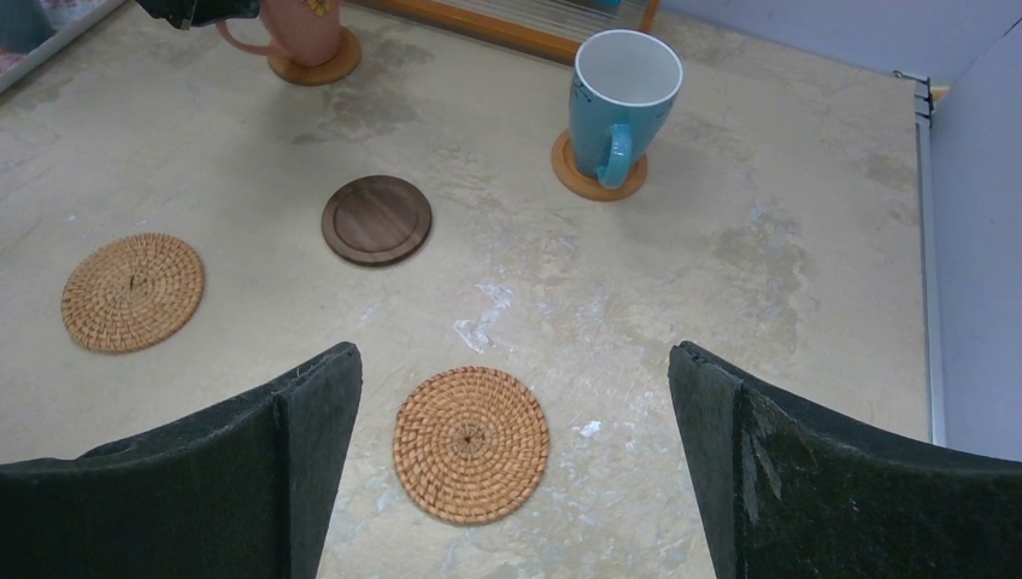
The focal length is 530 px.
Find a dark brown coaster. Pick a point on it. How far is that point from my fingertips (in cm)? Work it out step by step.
Where the fingertips would meet: pixel (515, 351), depth ≈ 15.0 cm
Dark brown coaster: pixel (376, 220), depth ≈ 43.4 cm
Ahead = object depth − fingertip depth = 43.4 − 15.0 = 28.4 cm
Right of the fingertips ≈ -11.8 cm
Down from the fingertips ≈ -8.0 cm
Straight-line distance = √(ahead² + right² + down²) = √(28.4² + (-11.8)² + (-8.0)²) = 31.8 cm
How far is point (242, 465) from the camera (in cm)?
8.5
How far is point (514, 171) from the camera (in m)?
0.475
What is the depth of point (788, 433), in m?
0.085
